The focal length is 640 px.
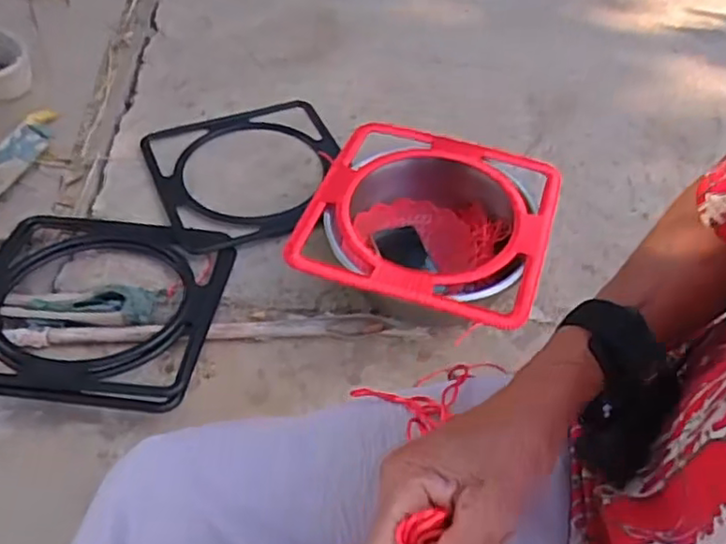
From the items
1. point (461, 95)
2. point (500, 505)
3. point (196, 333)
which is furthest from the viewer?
point (461, 95)

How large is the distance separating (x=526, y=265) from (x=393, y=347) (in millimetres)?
230

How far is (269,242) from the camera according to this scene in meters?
1.074

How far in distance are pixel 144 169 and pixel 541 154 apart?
746mm

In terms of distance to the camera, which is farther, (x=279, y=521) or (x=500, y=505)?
(x=279, y=521)

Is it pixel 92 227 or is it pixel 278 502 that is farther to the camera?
pixel 92 227

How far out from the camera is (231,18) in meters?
1.486

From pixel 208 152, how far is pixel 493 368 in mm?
655

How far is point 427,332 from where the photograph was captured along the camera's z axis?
3.121ft

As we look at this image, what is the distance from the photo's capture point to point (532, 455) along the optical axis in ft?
0.962

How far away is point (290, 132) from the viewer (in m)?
1.291

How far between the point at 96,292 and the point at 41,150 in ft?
1.398

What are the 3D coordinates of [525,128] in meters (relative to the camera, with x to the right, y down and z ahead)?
(0.318, -0.280, 1.246)

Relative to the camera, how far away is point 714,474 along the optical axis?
277 millimetres

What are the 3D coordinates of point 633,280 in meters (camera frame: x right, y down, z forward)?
(0.150, 0.005, 0.348)

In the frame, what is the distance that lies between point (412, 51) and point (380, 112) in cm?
24.2

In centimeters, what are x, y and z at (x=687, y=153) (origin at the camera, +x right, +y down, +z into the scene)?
(63.4, -23.2, 122.2)

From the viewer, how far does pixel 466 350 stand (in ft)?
3.166

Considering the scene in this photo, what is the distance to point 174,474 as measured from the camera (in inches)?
15.32

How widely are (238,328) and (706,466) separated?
0.755 meters

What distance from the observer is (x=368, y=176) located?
1.018 meters

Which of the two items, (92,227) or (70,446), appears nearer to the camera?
(70,446)

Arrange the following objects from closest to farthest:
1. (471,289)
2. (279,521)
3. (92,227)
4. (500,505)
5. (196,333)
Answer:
(500,505), (279,521), (471,289), (196,333), (92,227)
